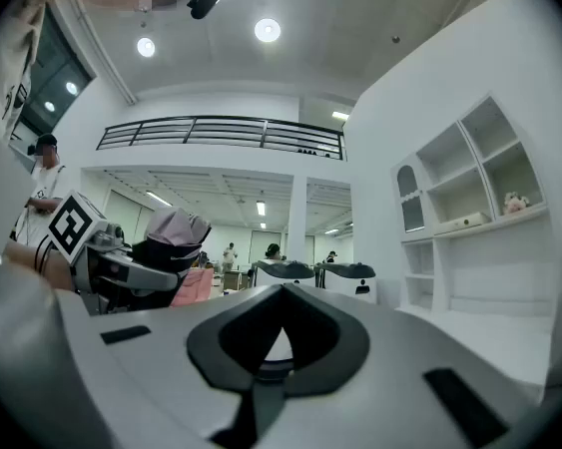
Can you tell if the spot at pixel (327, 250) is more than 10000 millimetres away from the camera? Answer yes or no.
no
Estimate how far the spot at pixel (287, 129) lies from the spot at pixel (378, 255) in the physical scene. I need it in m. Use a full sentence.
The straight-line distance between the spot at pixel (378, 255) and the spot at pixel (287, 129) is 2.584 metres.
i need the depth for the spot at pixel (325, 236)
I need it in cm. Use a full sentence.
The estimated depth of the spot at pixel (325, 236) from the camera is 625.3 centimetres.
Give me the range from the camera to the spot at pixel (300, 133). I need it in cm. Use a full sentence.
In camera coordinates, the spot at pixel (300, 133) has a depth of 253.8 centimetres.
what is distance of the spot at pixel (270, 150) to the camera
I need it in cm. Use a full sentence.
From where the picture was taken, the spot at pixel (270, 150) is about 223.4 centimetres away.
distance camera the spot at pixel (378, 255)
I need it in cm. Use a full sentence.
From the lens, the spot at pixel (378, 255) is about 154.9 centimetres away.
